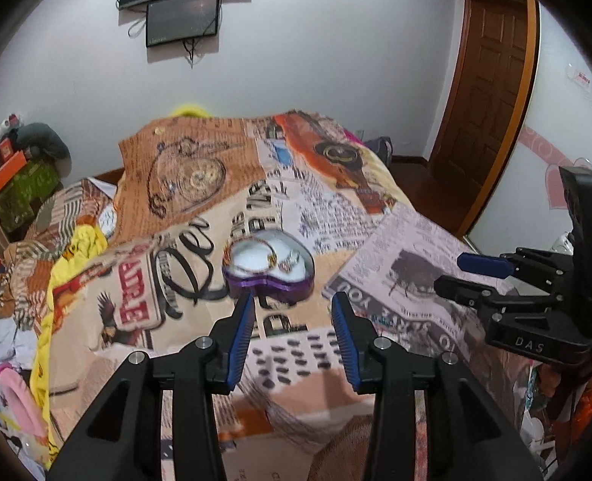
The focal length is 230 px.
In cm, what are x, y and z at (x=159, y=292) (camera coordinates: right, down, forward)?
(-16.8, 6.4, 24.7)

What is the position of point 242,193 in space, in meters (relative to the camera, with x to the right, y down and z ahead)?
(-0.103, -0.091, 0.434)

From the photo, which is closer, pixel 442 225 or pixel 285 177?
pixel 285 177

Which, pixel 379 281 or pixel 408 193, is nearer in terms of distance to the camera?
pixel 379 281

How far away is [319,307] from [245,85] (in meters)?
1.369

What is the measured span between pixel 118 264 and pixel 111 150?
135.0cm

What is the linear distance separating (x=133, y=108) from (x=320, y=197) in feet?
4.364

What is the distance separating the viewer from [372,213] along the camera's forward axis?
0.383 metres

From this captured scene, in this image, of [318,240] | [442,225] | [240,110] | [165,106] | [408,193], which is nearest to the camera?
[318,240]

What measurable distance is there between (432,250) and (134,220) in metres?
0.624

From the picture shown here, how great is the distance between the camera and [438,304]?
22.8 cm

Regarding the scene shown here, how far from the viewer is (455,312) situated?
0.218m

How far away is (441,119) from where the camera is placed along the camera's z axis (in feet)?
5.304

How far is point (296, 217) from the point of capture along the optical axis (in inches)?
14.13

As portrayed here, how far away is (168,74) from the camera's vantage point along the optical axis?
90.8 centimetres

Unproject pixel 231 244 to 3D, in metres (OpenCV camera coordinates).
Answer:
(-0.074, 0.004, 0.262)

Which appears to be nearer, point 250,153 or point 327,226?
point 327,226

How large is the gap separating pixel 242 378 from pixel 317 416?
0.234ft

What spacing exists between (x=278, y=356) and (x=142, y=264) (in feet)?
0.697

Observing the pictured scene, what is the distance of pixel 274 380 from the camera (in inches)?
6.73

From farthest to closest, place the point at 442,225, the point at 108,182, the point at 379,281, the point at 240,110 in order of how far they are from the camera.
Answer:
1. the point at 442,225
2. the point at 240,110
3. the point at 108,182
4. the point at 379,281

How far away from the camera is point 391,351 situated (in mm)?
69

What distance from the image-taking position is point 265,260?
0.871ft
